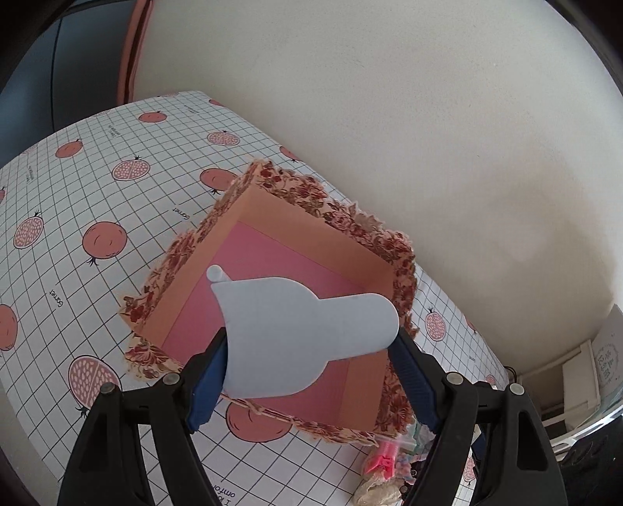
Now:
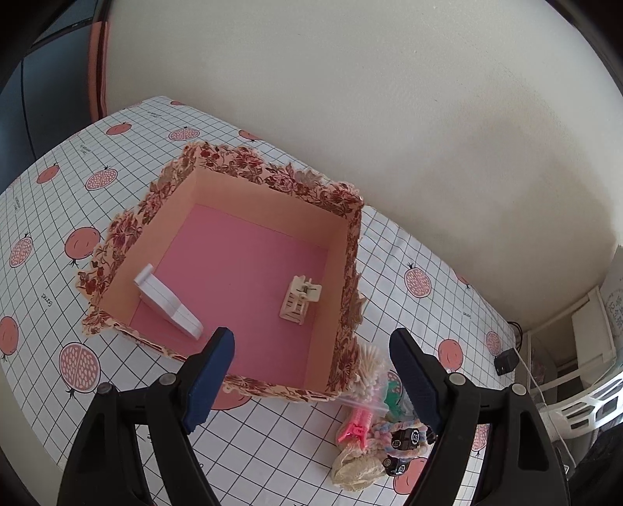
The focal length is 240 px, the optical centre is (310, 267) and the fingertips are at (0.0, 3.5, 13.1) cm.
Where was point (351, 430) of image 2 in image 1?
[380, 462]
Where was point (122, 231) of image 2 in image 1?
[180, 251]
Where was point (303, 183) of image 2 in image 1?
[361, 226]
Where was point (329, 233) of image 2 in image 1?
[372, 275]
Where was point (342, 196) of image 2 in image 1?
[395, 244]
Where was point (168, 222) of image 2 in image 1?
[214, 239]
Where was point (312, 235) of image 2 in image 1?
[353, 273]
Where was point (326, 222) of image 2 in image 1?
[371, 265]
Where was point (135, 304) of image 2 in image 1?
[170, 325]
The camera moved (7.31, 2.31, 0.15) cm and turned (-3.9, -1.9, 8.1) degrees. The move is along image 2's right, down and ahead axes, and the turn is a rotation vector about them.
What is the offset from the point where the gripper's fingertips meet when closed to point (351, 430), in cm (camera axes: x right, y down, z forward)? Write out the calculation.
In image 1: (380, 462)
Lens distortion: too large to triangulate
Depth: about 20.7 cm
Right of the camera: about 4.3 cm
Down from the camera: about 17.2 cm
Offset = (right, down, depth) - fingertips = (4.3, 17.2, 20.7) - (0.0, 3.5, 13.1) = (4.3, 13.7, 7.6) cm
Between the fingers? no
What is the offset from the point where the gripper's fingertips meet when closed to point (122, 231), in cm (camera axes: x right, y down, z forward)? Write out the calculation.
In image 1: (180, 251)
Lens distortion: too large to triangulate
Depth: about 16.6 cm
Right of the camera: about -17.0 cm
Down from the camera: about -3.3 cm
Offset = (right, down, depth) - fingertips = (-17.0, -3.3, 16.6) - (0.0, 3.5, 13.1) = (-17.0, -6.8, 3.5) cm
Between the fingers? no
